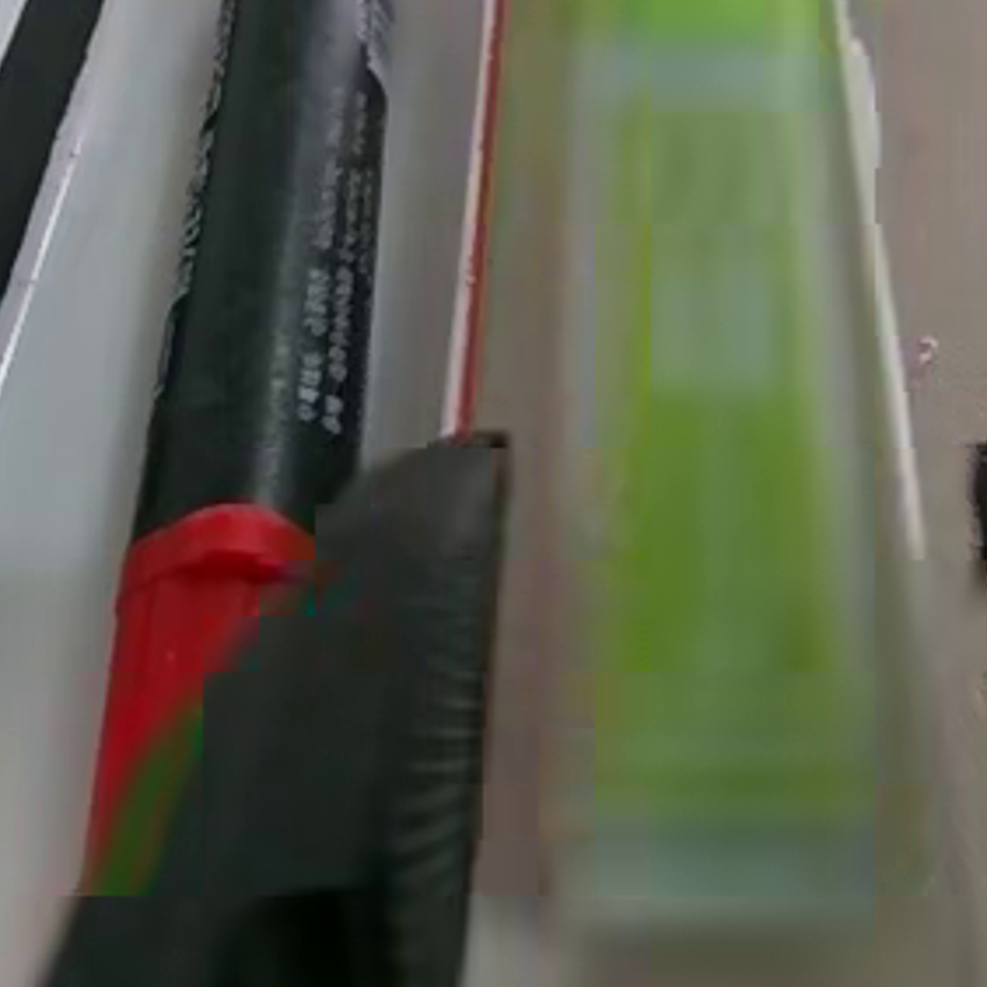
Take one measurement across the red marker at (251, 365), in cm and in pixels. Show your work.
True span ≈ 1.7 cm
Opposite edges: (164, 350), (364, 386)
Apparent span = √((364 - 164)² + (386 - 350)²) = 203 px
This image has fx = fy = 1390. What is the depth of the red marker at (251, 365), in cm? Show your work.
Distance from the camera = focal length · true span / apparent span = 1390 · 1.7 / 203 = 11.6 cm
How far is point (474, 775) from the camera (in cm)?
8.3
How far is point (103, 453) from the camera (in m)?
0.129
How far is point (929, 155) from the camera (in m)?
0.156
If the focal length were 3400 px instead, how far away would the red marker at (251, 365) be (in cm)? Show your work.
Distance from the camera = focal length · true span / apparent span = 3400 · 1.7 / 203 = 28.5 cm
